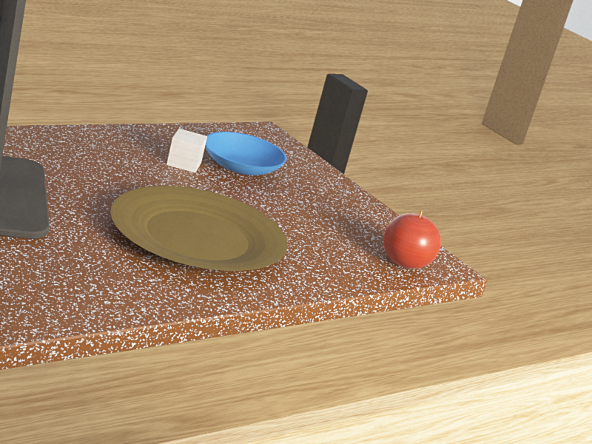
The plate seen at column 199, row 228 and the bowl seen at column 244, row 153: which one is nearer to the camera?
Answer:
The plate.
If I'm looking through this camera, how far away is the cube seen at column 186, row 150, in m?
Answer:
1.70 meters.
Give me the range from the camera to point column 228, row 119. I need it in m.
Answer:
4.01 meters.
How far back from the lens is point column 143, row 240, in m?
Answer:
1.44 meters.
Say how much deeper point column 194, row 4 sits than point column 16, row 412. I need it in m.
Answer:
3.03 meters.
More than 1.9 meters between the camera and point column 234, row 265? Answer yes or no.
Answer:
No.
Compute the norm of the vector from point column 234, row 265 to the bowl seen at column 244, row 153. I need it in m.
Answer:
0.40 meters.
Can you measure the plate seen at column 199, row 228 to the cube seen at column 186, row 150, in m?
Answer:
0.20 meters.
